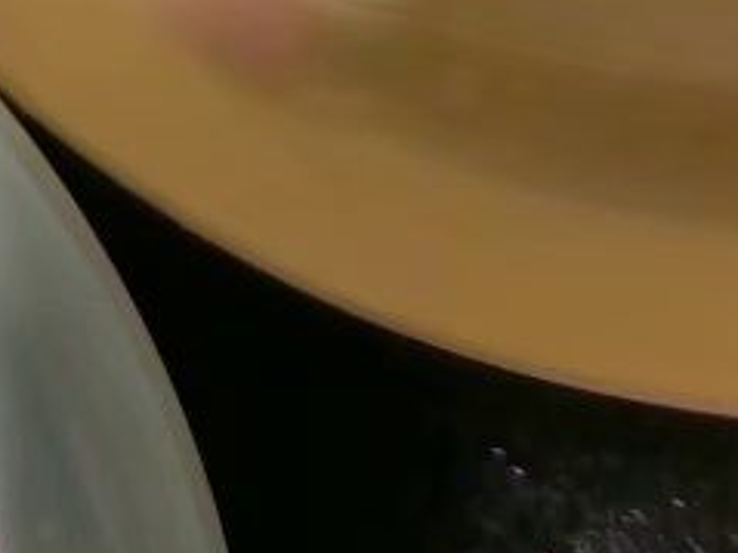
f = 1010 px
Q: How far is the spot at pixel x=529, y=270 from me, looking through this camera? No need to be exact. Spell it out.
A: four inches
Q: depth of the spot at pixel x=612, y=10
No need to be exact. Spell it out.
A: four inches
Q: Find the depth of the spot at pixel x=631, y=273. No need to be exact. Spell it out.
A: four inches
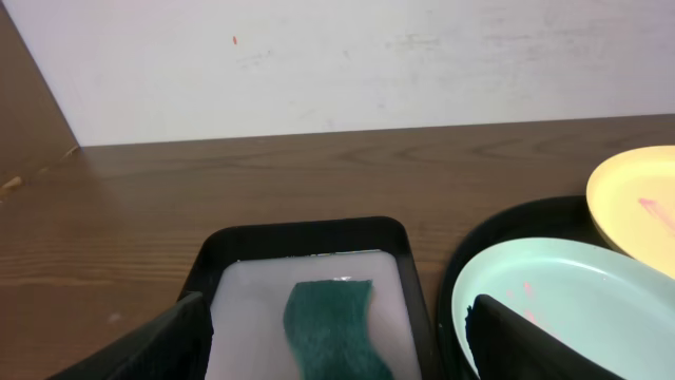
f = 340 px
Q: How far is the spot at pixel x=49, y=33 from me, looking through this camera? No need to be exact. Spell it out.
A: twenty-one inches
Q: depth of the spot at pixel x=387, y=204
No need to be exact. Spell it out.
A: sixteen inches
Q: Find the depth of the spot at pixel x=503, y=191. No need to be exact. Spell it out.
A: seventeen inches
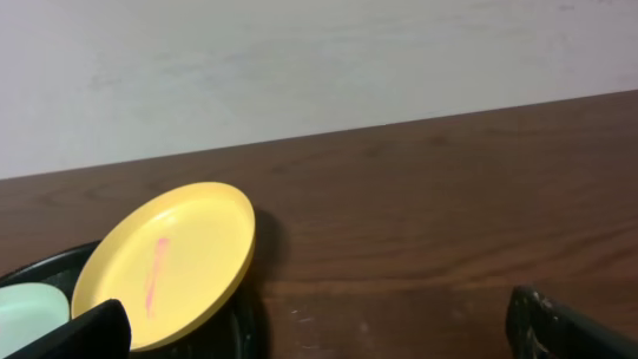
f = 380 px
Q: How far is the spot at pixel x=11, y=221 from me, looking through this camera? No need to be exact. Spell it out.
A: twenty-two inches
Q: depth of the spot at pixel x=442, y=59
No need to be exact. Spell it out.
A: twenty-two inches
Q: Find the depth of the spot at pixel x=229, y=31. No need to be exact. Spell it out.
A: twenty-two inches
